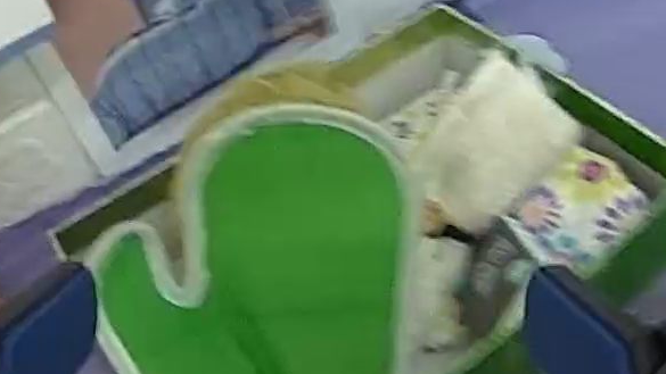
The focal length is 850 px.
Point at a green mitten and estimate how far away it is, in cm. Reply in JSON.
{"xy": [277, 339], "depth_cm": 36.1}
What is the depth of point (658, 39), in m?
0.561
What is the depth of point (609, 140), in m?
0.441
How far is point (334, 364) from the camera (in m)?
0.361
